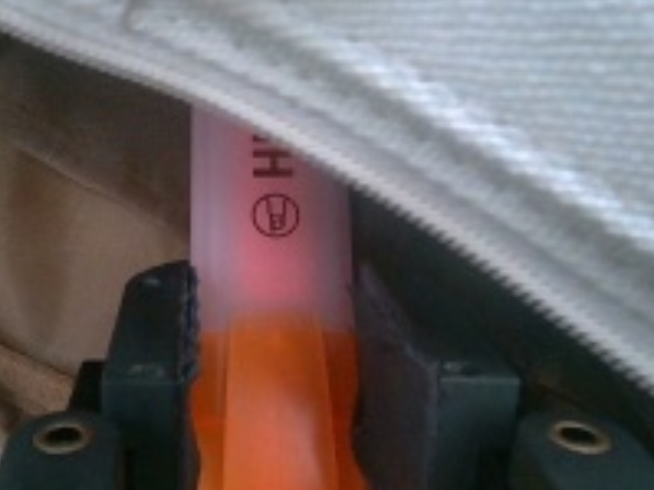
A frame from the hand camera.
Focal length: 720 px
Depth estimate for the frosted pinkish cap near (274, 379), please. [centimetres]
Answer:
8.4 cm
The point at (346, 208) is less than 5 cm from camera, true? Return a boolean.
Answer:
false
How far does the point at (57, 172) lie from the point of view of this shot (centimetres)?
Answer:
12.3 cm
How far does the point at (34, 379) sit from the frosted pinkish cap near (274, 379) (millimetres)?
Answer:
48 mm
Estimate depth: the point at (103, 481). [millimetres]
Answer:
59 mm
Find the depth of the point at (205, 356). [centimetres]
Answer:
8.6 cm
